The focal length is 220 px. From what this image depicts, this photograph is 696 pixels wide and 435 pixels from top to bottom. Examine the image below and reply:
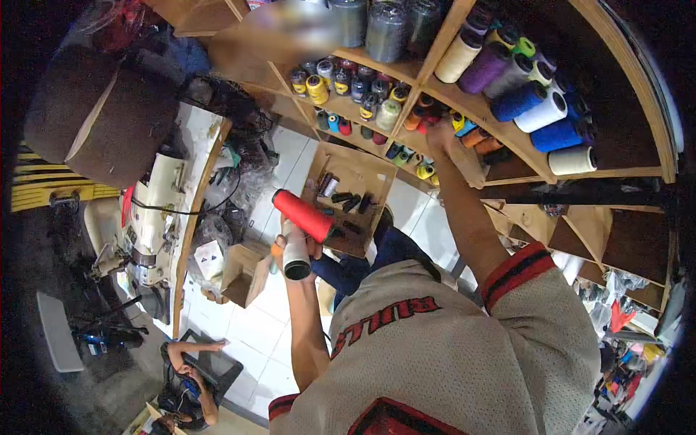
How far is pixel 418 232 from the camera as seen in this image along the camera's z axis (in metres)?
1.299

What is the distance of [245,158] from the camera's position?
3.448ft

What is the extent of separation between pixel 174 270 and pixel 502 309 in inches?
37.01

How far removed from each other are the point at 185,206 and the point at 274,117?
2.889ft

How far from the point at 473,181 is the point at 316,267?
0.567 m

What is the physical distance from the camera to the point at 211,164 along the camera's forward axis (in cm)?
59.3

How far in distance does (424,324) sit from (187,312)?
2.049 meters

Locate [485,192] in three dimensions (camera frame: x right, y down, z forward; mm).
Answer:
(440, -103, 640)

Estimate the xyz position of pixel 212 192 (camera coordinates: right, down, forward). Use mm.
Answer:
(-797, -173, 1072)

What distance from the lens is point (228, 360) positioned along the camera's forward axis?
1313mm

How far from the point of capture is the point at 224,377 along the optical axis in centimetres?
121.9

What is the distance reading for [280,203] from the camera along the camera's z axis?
1.142 ft

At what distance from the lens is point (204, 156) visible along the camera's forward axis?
0.565 metres

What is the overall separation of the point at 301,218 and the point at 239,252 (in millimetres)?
994

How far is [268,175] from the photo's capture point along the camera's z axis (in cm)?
124.9

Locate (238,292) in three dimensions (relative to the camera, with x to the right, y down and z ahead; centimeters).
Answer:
(-68.8, 41.5, 116.1)

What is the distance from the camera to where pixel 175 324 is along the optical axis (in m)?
0.673
